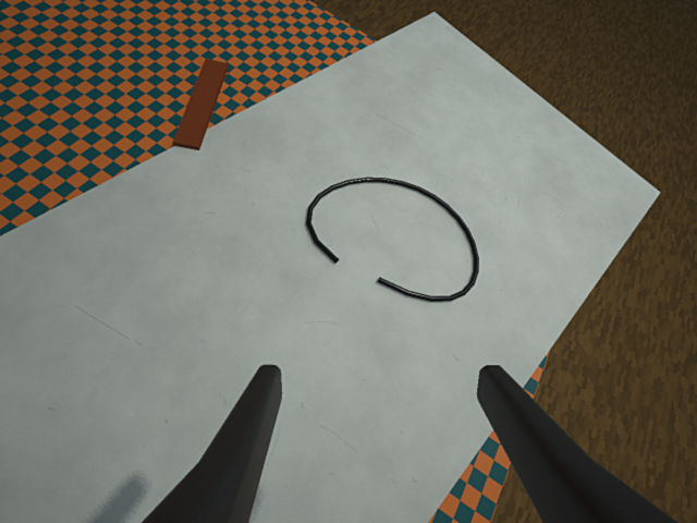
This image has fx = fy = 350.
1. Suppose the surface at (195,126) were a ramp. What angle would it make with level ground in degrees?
0
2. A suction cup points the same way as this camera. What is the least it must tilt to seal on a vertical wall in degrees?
65
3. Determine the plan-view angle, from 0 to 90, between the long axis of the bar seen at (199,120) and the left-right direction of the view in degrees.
84
